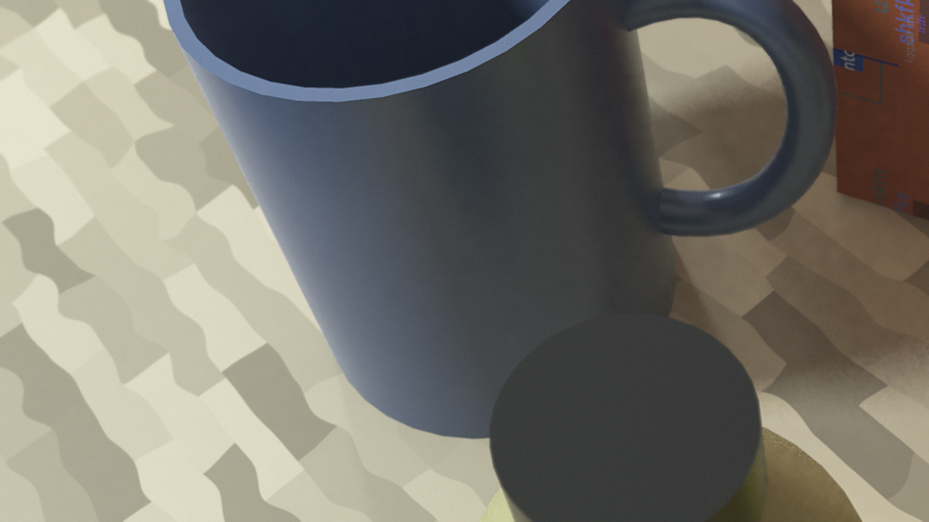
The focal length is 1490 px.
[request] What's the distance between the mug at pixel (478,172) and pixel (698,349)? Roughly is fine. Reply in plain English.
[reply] About 0.10 m apart.
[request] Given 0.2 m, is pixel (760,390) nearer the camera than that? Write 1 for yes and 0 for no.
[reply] 0
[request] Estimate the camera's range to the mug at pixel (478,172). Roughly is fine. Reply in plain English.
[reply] Approximately 0.26 m.
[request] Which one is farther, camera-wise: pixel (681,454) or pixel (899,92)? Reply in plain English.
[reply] That would be pixel (899,92).
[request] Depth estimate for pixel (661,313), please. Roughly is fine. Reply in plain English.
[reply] Maybe 0.33 m.
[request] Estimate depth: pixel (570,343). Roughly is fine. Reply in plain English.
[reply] Roughly 0.17 m.
